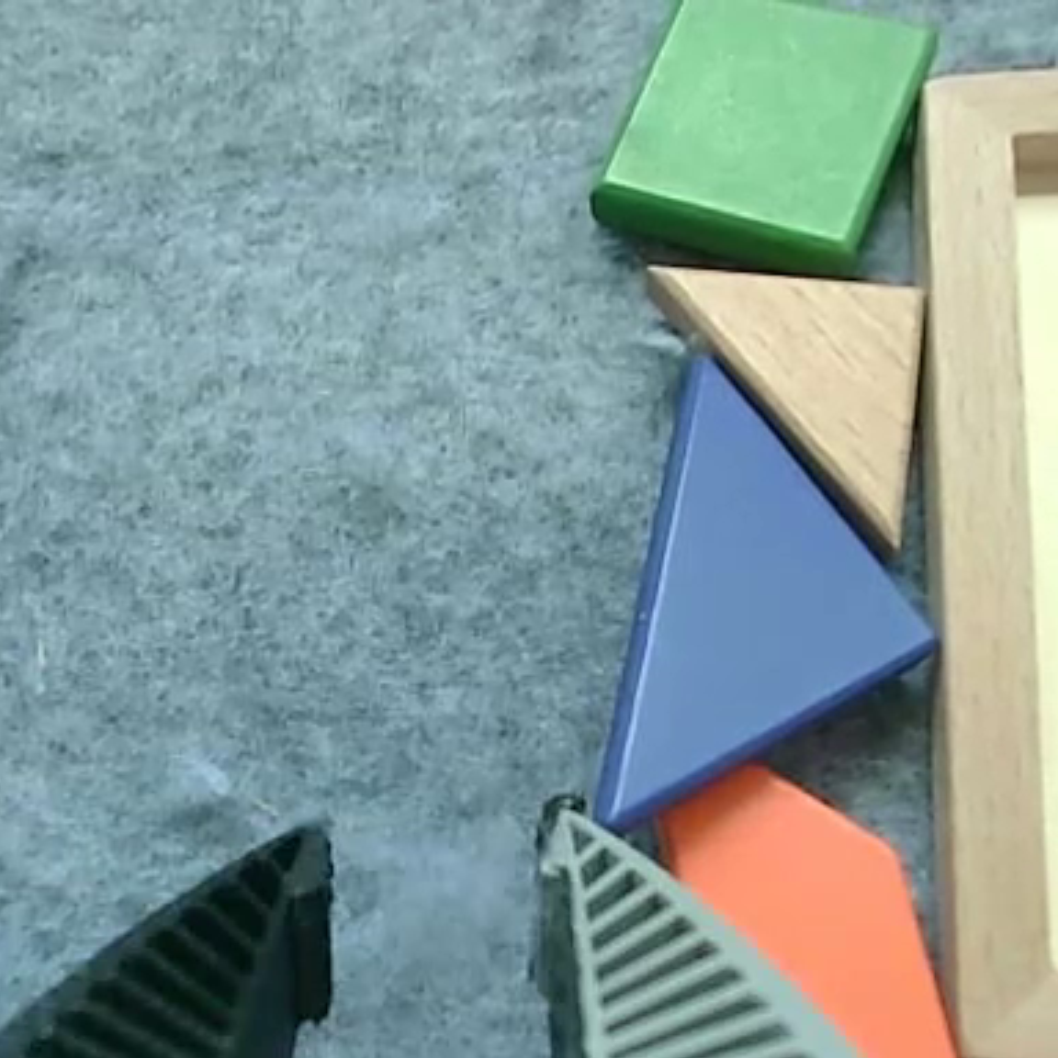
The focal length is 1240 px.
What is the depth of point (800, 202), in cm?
15.7
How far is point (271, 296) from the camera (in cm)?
17.8
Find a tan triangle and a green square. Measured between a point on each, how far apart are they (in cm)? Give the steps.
Tan triangle: pixel (825, 351), depth ≈ 15.2 cm
Green square: pixel (775, 103), depth ≈ 16.2 cm
Gap in the image plane ≈ 3.4 cm
Depth gap = 16.2 − 15.2 = 1.0 cm
Distance = √(gap in the image plane² + depth gap²) = √(3.4² + 1.0²) = 3.5 cm
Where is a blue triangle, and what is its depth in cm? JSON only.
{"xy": [770, 621], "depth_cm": 14.2}
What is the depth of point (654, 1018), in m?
0.097
